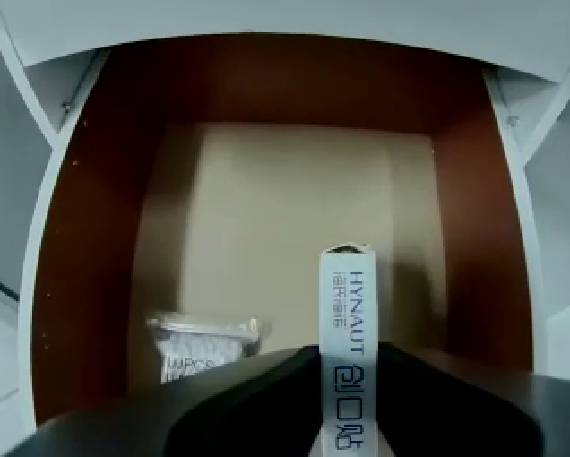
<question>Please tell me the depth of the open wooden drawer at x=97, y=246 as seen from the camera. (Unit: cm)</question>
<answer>Approximately 20.2 cm.</answer>
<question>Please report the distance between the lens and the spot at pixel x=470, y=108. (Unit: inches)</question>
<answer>Roughly 6.6 in.</answer>
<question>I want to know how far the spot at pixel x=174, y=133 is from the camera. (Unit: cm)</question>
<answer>The spot at pixel x=174, y=133 sits about 28.3 cm away.</answer>
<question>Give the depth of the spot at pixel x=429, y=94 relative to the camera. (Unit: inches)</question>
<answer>The depth is 7.8 in.</answer>
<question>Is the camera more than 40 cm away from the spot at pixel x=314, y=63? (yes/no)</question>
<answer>no</answer>
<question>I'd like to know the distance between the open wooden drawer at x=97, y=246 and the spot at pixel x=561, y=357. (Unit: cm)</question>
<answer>Approximately 55.6 cm.</answer>
